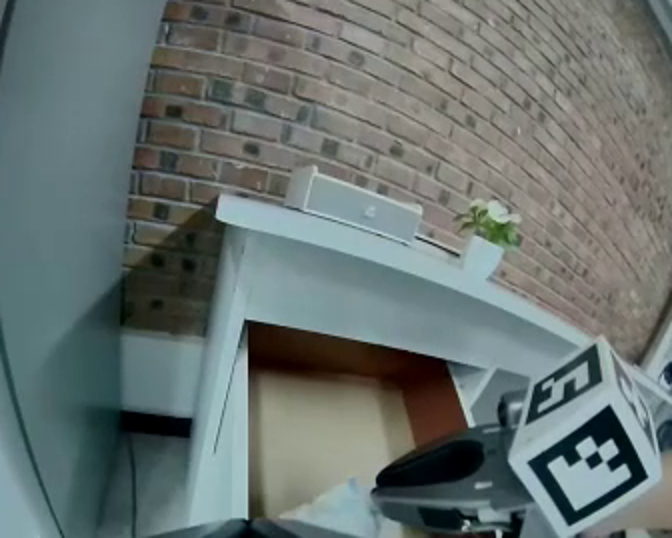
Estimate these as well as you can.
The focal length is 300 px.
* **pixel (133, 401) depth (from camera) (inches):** 27
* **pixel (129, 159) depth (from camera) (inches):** 20
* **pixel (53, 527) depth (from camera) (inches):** 7
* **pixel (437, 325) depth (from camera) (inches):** 12
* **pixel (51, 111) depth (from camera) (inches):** 7
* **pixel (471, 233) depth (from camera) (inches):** 24
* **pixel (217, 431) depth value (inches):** 10
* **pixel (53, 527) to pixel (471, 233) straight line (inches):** 34
